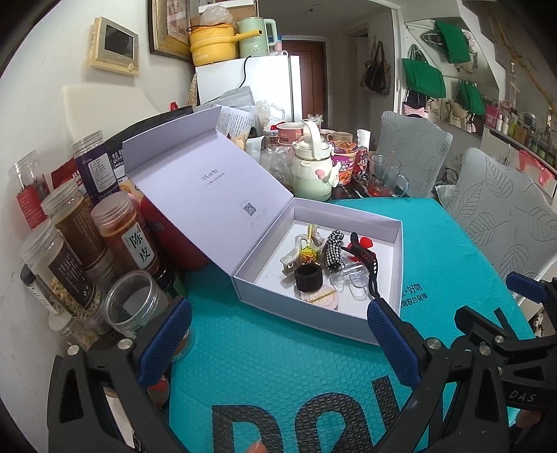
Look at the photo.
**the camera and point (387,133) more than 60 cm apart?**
Yes.

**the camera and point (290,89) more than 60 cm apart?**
Yes.

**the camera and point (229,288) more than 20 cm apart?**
Yes.

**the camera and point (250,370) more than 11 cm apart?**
Yes.

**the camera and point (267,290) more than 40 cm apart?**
No.

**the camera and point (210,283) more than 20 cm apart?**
Yes.

